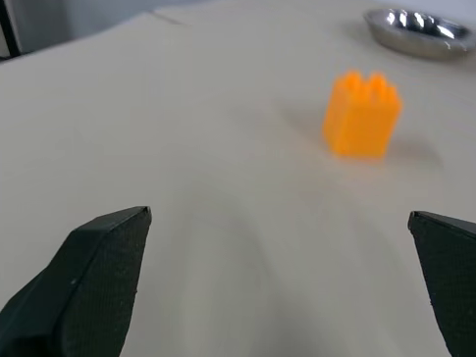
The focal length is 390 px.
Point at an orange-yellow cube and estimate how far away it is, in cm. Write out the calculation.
Position in the image: (362, 115)
Opposite edges: (352, 157), (372, 73)
Apparent span = √((372 - 352)² + (157 - 73)²) = 86 px
Physical span ≈ 5.3 cm
Distance from the camera = focal length · physical span / apparent span = 390 · 5.3 / 86 = 24.0 cm
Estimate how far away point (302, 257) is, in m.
0.164
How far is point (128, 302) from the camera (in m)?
0.085
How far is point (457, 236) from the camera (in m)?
0.083
